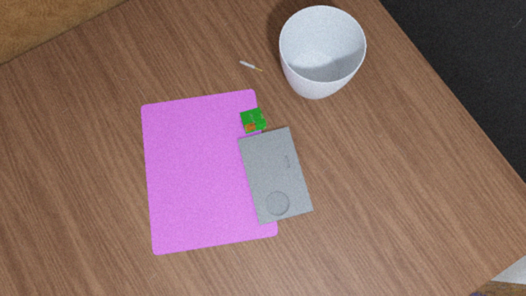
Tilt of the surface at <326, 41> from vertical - 14 degrees
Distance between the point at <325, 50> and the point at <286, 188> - 30.1 cm
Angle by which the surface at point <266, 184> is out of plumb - 90 degrees
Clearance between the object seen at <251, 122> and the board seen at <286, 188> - 0.9 cm
